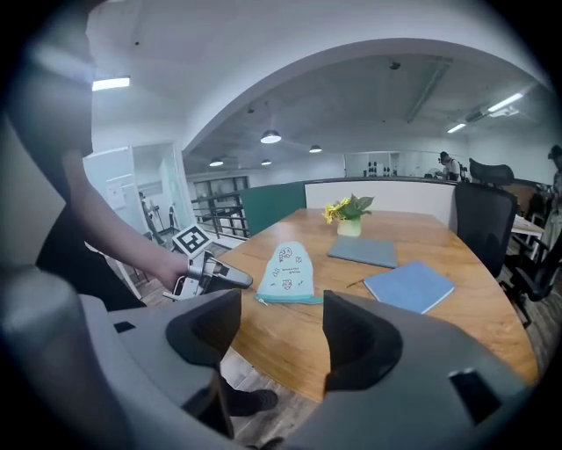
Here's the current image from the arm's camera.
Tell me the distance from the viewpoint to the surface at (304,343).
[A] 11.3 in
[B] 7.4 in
B

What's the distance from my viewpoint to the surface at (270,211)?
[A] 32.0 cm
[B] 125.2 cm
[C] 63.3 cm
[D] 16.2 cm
B

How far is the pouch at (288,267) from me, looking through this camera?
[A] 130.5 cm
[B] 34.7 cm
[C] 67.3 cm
B

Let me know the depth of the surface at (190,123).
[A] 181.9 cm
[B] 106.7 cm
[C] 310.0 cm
A

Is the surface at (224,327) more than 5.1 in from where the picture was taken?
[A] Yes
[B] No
B

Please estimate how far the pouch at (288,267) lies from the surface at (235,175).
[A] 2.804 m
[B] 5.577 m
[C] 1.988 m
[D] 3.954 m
B

